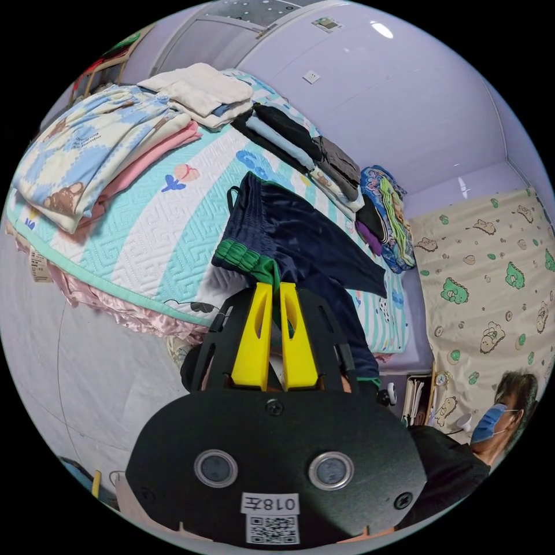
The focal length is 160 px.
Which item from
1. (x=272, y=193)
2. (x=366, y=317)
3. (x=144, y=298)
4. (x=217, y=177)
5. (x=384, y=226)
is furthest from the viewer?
(x=384, y=226)

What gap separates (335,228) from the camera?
26.98 inches

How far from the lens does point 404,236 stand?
112.5 cm

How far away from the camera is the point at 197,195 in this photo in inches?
12.07

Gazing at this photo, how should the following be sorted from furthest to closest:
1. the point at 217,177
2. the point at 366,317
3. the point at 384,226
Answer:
the point at 384,226
the point at 366,317
the point at 217,177

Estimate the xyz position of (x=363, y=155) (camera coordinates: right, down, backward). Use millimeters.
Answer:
(942, -1408, -1339)

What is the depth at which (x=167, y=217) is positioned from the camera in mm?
256

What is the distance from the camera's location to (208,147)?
35.3 centimetres

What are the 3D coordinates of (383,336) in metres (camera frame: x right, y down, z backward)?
(0.693, 0.361, -0.912)

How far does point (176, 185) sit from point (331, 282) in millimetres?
530

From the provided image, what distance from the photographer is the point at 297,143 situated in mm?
563

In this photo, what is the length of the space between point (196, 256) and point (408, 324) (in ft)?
5.99

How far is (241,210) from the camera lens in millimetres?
373

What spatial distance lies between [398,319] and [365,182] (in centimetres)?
141.3

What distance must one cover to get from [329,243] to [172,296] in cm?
57.5

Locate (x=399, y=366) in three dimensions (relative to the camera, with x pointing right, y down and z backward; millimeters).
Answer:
(1181, 827, -1196)

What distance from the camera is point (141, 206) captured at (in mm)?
221

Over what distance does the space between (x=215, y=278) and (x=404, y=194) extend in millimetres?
2364

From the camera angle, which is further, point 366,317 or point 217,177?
point 366,317

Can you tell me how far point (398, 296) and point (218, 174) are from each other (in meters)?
1.73

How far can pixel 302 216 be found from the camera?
21.05 inches

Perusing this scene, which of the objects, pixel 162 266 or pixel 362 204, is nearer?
pixel 162 266

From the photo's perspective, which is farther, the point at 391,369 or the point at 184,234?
the point at 391,369
